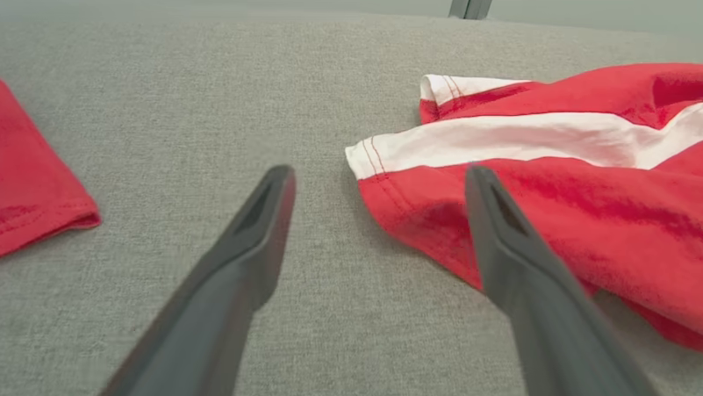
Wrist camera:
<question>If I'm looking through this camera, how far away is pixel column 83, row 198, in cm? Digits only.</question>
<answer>22.2</answer>
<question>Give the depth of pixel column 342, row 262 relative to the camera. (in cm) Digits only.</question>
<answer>22.0</answer>
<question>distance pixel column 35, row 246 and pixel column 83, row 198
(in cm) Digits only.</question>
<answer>3.0</answer>
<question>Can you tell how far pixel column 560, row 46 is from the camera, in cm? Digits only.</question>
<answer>41.4</answer>
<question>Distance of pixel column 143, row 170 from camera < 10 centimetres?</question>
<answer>no</answer>
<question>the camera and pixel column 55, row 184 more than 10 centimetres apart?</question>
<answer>yes</answer>
